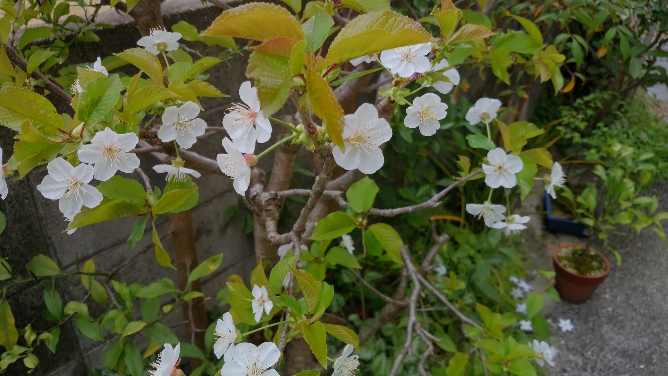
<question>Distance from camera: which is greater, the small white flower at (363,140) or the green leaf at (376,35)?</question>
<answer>The more distant is the small white flower.</answer>
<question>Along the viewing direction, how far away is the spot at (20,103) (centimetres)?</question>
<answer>36.0 cm from the camera.</answer>
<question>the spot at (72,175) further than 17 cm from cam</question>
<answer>Yep</answer>
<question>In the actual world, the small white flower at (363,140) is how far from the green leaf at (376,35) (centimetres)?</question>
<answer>8.3 cm or so.</answer>
